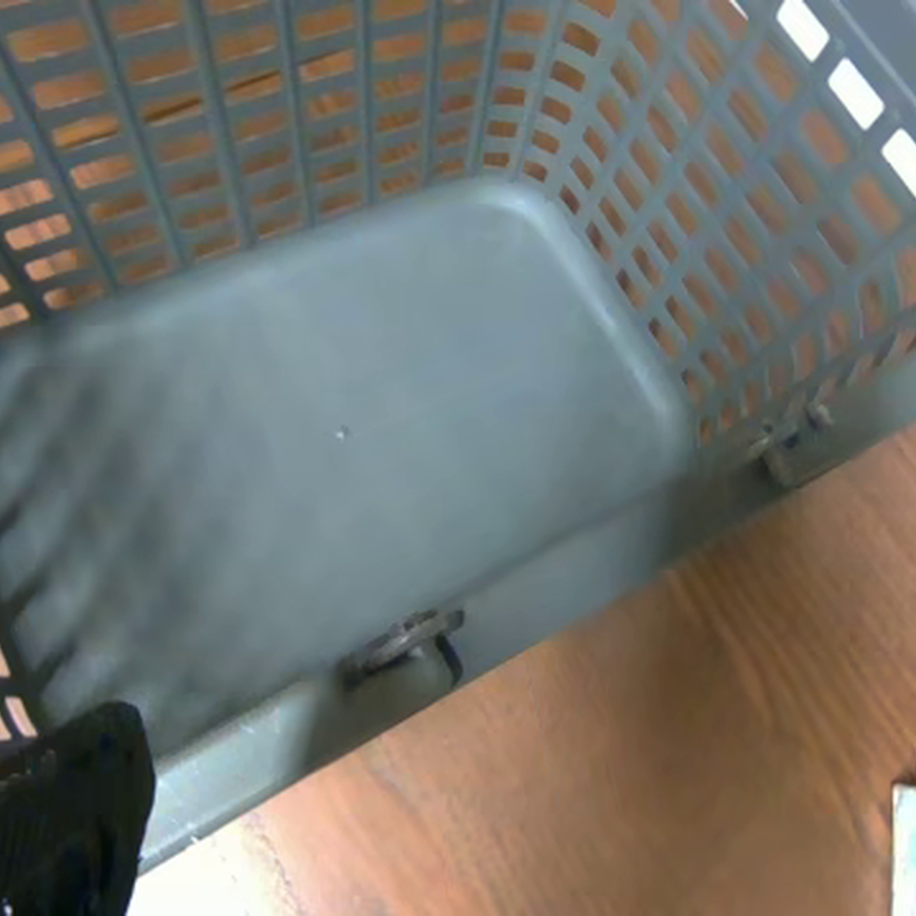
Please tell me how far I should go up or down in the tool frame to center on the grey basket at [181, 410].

down 9.9 centimeters

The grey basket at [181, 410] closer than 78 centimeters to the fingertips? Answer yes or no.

yes

